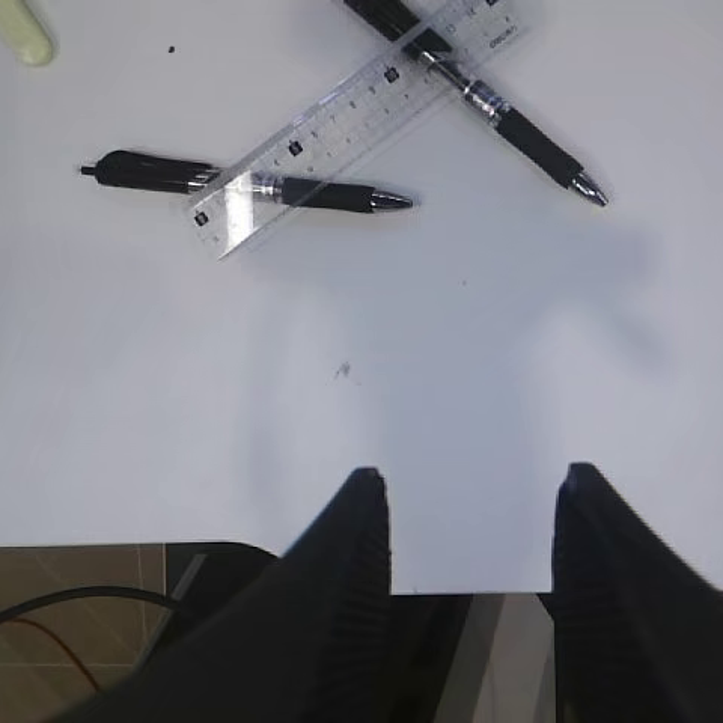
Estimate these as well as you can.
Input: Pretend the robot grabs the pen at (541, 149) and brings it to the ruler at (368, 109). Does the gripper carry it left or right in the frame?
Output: left
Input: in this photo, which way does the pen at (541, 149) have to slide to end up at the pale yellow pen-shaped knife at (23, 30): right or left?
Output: left
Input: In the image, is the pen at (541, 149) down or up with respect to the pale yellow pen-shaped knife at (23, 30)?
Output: down
